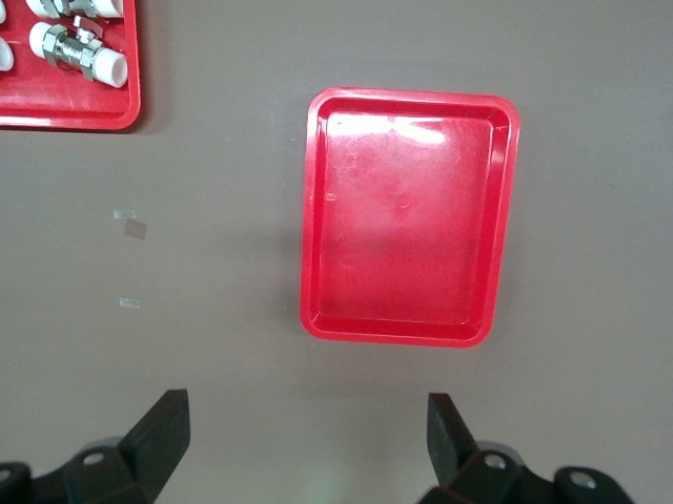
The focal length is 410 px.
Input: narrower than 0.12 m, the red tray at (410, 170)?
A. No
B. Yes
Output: A.
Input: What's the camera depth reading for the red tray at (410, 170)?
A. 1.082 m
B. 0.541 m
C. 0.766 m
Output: B.
